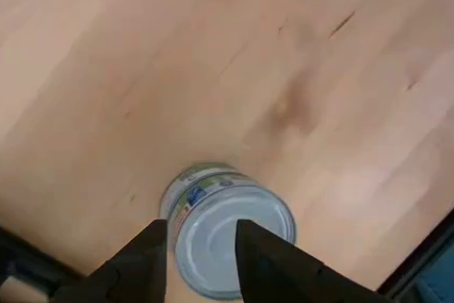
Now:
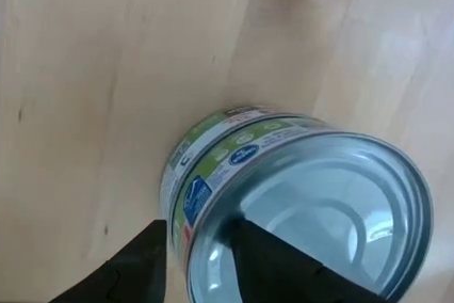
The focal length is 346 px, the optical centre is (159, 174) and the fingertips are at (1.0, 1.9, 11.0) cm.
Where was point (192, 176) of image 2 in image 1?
[195, 186]
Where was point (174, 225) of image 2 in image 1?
[176, 207]
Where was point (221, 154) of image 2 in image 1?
[214, 180]
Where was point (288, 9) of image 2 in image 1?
[275, 129]
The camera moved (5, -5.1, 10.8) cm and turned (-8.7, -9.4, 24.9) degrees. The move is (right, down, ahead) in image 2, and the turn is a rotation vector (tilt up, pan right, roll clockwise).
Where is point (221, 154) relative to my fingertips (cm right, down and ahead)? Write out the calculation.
Match in image 1: (214, 180)
Lens distortion: small
With the camera's turn undone = (214, 180) rotated by (8.7, 9.4, -24.9) degrees = (259, 90)
Disparity in y = 90 − 154 = -64 px
Pixels from centre = 90 − 174 = -84 px
Depth = (focal length × move down − pixels from centre × move ahead) ÷ disparity = (346 × (-5.1) − (-84) × 10.8) ÷ (-64) = (-1764.6 − (-907.2)) ÷ (-64) = -857.4 ÷ (-64) = 13.4 cm
Right of the camera = (x − centre x) × depth ÷ focal length = (221 − 159) × 13.4 ÷ 346 = 2.4 cm
Down from the camera = (y − centre y) × depth ÷ focal length = (154 − 174) × 13.4 ÷ 346 = -0.8 cm
From the fingertips = (right, down, depth) − fingertips = (2.4, -0.8, 13.4) − (1.0, 1.9, 11.0) = (1.4, -2.7, 2.4) cm
Would closing now pinch that exact spot? no
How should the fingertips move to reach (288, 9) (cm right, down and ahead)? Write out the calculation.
Match in image 1: (275, 129)
Lens distortion: small, but the point shifts too little to triangulate reliably
Depth ≈ 14.1 cm
Right of the camera = (x − centre x) × depth ÷ focal length = (288 − 159) × 14.1 ÷ 346 = 5.3 cm
Down from the camera = (y − centre y) × depth ÷ focal length = (9 − 174) × 14.1 ÷ 346 = -6.7 cm
From the fingertips = (right, down, depth) − fingertips = (5.3, -6.7, 14.1) − (1.0, 1.9, 11.0) = (4.3, -8.6, 3.1) cm
Would closing now pinch that exact spot? no
